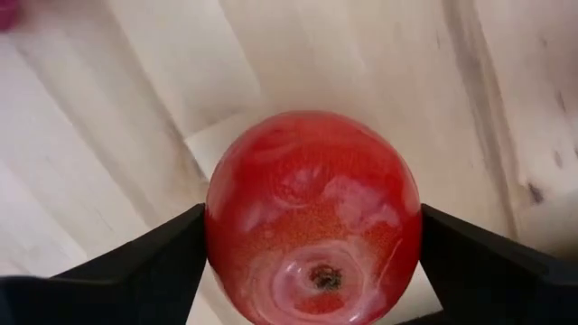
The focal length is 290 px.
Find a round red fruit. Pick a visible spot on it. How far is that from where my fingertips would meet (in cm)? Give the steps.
Where the fingertips would meet: pixel (315, 214), depth ≈ 10.9 cm
Round red fruit: pixel (311, 217), depth ≈ 7.6 cm
Ahead = object depth - fingertip depth = 7.6 - 10.9 = -3.3 cm
Right of the fingertips ≈ -0.4 cm
Down from the fingertips ≈ -0.5 cm
Total distance = sqrt(ahead^2 + right^2 + down^2) = sqrt((-3.3)^2 + (-0.4)^2 + (-0.5)^2) = 3.4 cm
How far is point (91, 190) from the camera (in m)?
0.151
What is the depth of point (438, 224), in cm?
8.9
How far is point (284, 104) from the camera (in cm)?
13.3
